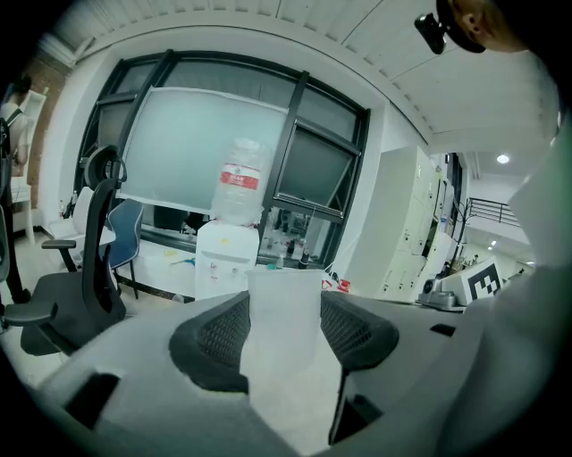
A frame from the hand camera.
(1) Depth of pixel 246,153 from the viewer? I need it in cm. Tell me briefly.
Solution: The estimated depth of pixel 246,153 from the camera is 56.4 cm.
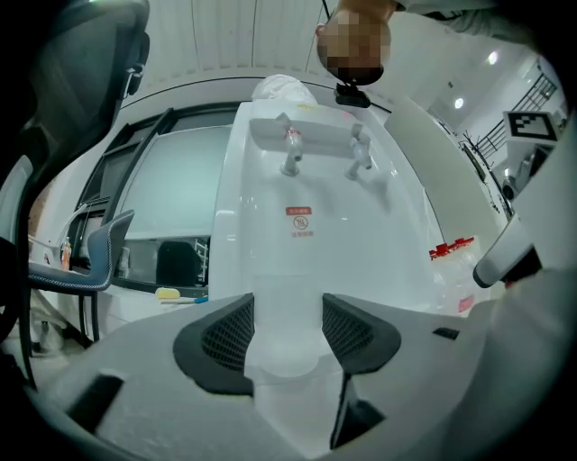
(2) Depth of pixel 315,200 from the viewer? I need it in cm. Tell me briefly.
Solution: The estimated depth of pixel 315,200 from the camera is 18.6 cm.
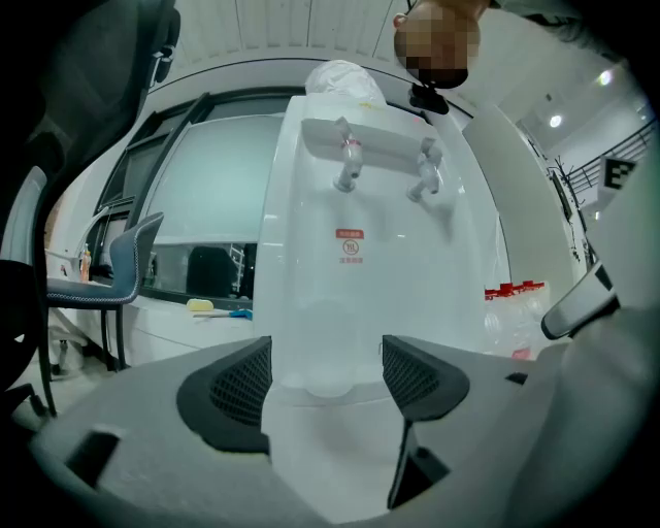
(3) Depth of pixel 281,167 from the viewer? I need it in cm. Tell me briefly.
Solution: The estimated depth of pixel 281,167 from the camera is 15.7 cm.
